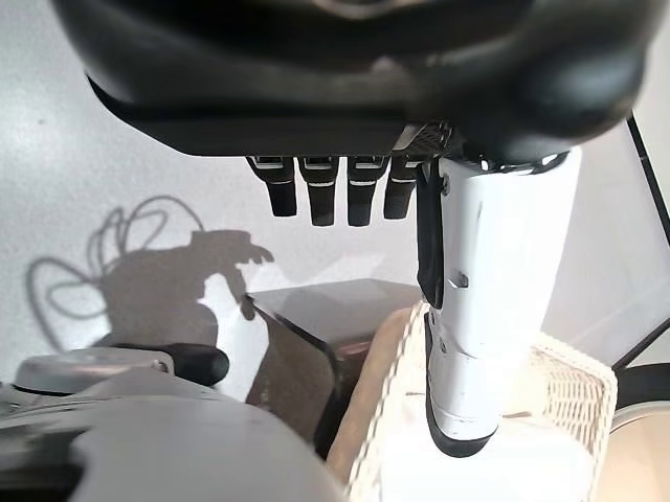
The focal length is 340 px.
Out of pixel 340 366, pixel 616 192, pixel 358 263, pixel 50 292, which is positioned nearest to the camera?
pixel 340 366

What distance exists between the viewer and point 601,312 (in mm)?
969

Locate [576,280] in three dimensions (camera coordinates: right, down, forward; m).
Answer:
(0.636, 0.098, 0.931)

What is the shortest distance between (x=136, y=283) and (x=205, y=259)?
0.106 meters

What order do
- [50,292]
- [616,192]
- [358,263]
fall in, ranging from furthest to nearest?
1. [616,192]
2. [358,263]
3. [50,292]

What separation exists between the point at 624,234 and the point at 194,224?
4.038 ft

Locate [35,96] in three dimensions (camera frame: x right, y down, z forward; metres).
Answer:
(-0.454, -0.218, 0.493)

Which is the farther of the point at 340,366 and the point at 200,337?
the point at 200,337

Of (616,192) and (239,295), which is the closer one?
(239,295)

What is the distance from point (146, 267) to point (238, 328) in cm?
17.7

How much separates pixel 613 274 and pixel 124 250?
1.252 metres

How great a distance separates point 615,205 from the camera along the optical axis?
1050 mm

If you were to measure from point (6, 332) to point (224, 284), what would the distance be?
0.941ft

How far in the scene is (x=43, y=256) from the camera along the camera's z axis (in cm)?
48.0

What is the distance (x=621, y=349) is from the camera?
3.263 feet

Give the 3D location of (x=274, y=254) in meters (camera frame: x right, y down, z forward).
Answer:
(-0.128, 0.018, 0.624)

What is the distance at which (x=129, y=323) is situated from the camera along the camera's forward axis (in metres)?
0.518

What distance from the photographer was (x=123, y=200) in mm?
530

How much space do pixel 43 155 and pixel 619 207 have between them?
1.415 metres

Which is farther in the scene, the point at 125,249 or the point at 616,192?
the point at 616,192

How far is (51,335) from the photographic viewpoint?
0.476 m

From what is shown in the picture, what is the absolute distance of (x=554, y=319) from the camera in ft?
2.862

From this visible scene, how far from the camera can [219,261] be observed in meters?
0.583
